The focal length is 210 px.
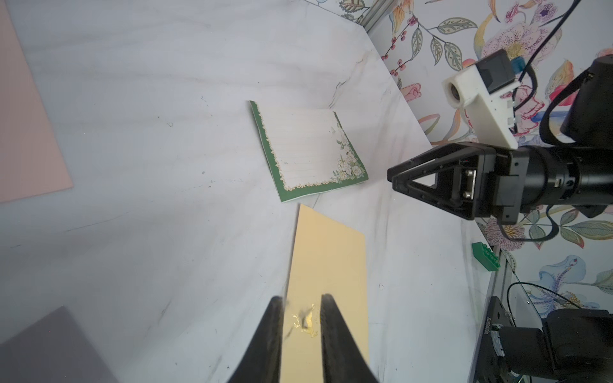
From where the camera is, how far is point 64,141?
0.15 meters

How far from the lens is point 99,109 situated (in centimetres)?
17.2

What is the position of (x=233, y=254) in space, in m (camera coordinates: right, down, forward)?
(-0.061, 0.056, 0.189)

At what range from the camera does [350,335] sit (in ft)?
0.23

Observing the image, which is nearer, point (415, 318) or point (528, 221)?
point (415, 318)

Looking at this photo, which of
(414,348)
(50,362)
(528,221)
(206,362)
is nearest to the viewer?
(50,362)

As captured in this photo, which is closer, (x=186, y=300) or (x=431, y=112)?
(x=186, y=300)

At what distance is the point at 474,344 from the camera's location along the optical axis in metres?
0.35

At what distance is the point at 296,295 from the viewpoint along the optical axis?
0.21 metres

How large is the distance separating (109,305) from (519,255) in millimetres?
832

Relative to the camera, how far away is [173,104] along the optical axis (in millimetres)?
210

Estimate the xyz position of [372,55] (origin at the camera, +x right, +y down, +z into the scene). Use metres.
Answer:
(0.190, -0.340, 0.597)

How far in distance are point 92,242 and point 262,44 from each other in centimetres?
31.5

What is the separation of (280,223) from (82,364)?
0.16m

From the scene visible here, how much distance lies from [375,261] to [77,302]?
283 mm

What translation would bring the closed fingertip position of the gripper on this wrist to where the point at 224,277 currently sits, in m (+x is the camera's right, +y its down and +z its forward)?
(-0.065, 0.020, 0.082)

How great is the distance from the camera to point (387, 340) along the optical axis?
0.820ft

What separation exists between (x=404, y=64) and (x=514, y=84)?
21.85 inches

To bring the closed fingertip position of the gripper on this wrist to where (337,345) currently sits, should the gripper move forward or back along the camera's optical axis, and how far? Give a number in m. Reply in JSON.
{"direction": "back", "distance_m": 0.029}

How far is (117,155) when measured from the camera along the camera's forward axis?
16.8 cm

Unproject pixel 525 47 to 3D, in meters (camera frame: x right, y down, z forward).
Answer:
(0.505, -0.297, 0.487)

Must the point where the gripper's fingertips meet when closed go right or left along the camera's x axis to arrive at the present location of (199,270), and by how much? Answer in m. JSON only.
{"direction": "left", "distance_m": 0.082}

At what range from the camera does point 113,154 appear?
0.17m

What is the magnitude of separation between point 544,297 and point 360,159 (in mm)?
641

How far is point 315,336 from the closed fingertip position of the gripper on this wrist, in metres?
0.14

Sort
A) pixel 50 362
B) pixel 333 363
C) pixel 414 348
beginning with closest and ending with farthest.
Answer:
pixel 333 363, pixel 50 362, pixel 414 348

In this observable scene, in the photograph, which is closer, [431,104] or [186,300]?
[186,300]
